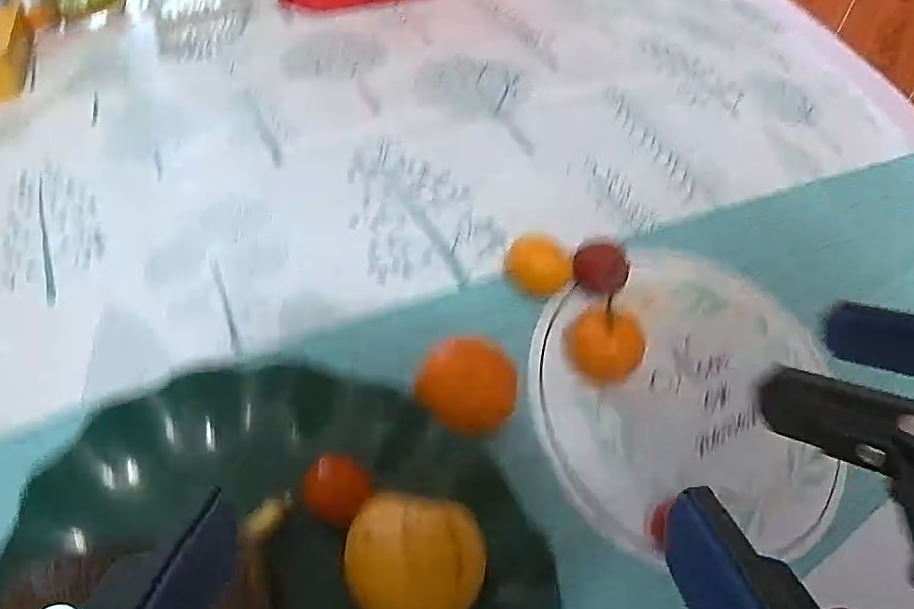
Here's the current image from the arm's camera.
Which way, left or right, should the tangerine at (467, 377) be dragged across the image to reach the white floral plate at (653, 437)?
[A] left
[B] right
B
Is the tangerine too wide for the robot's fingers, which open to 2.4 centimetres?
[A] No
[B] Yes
B
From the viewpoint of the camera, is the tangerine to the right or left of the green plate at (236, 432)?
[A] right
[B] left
A
